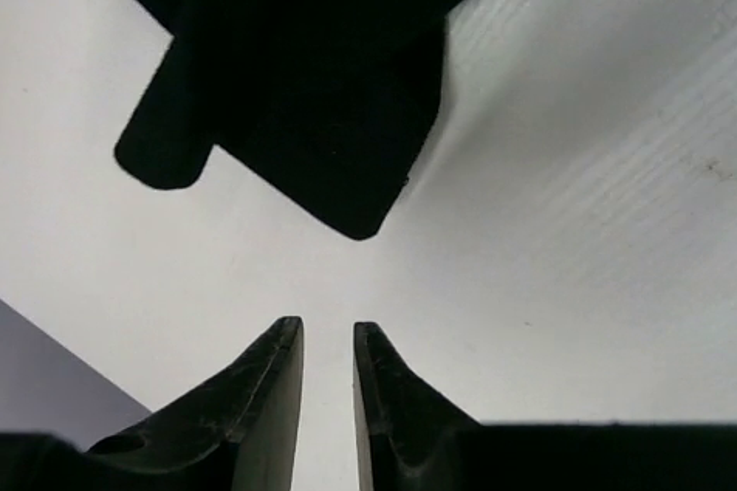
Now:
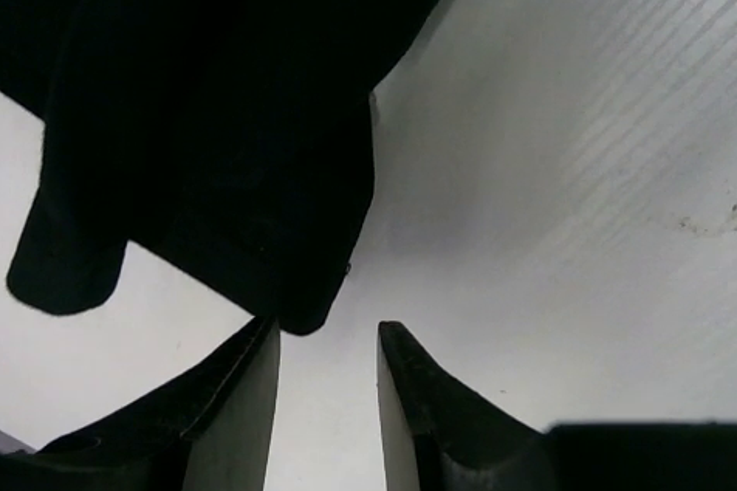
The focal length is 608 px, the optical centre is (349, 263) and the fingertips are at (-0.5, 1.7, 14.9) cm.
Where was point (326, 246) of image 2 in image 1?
[390, 156]
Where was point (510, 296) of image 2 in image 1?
[544, 228]
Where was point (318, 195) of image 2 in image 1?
[392, 107]
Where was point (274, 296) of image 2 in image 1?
[337, 200]
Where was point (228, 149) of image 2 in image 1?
[322, 55]
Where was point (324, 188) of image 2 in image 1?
[398, 101]
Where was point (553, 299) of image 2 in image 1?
[583, 233]
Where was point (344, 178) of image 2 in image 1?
[414, 96]
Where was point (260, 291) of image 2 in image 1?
[324, 196]
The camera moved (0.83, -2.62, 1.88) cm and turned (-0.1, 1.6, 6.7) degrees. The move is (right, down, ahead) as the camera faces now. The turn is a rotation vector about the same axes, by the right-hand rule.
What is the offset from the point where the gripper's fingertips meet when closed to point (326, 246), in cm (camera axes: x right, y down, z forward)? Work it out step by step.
Same point in image 1: (390, 156)
Lens distortion: small
Corrected for the turn = (390, 156) rotated by (0.1, -1.6, -6.7) degrees = (360, 152)
Disparity in y = 152 − 246 = -94 px
Pixels from centre = 152 − 263 = -111 px
Depth = (focal length × move down − pixels from centre × move ahead) ÷ disparity = (608 × (-2.62) − (-111) × 1.88) ÷ (-94) = (-1592.96 − (-208.68)) ÷ (-94) = -1384.28 ÷ (-94) = 14.7 cm
Right of the camera = (x − centre x) × depth ÷ focal length = (326 − 349) × 14.7 ÷ 608 = -0.6 cm
Down from the camera = (y − centre y) × depth ÷ focal length = (246 − 263) × 14.7 ÷ 608 = -0.4 cm
From the fingertips = (right, down, depth) − fingertips = (-0.6, -0.4, 14.7) − (-0.5, 1.7, 14.9) = (-0.1, -2.1, -0.2) cm
If I closed now, would that point be between the fingertips? maybe
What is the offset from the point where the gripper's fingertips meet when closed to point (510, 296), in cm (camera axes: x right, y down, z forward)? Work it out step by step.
Same point in image 1: (544, 228)
Lens distortion: small
Corrected for the turn = (544, 228) rotated by (0.1, -1.6, -6.7) degrees = (520, 206)
Disparity in y = 206 − 296 = -90 px
Pixels from centre = 206 − 263 = -57 px
Depth = (focal length × move down − pixels from centre × move ahead) ÷ disparity = (608 × (-2.62) − (-57) × 1.88) ÷ (-90) = (-1592.96 − (-107.16)) ÷ (-90) = -1485.8 ÷ (-90) = 16.5 cm
Right of the camera = (x − centre x) × depth ÷ focal length = (510 − 349) × 16.5 ÷ 608 = 4.4 cm
Down from the camera = (y − centre y) × depth ÷ focal length = (296 − 263) × 16.5 ÷ 608 = 0.9 cm
From the fingertips = (right, down, depth) − fingertips = (4.4, 0.9, 16.5) − (-0.5, 1.7, 14.9) = (4.9, -0.8, 1.6) cm
If I closed now, would that point be between the fingertips? no
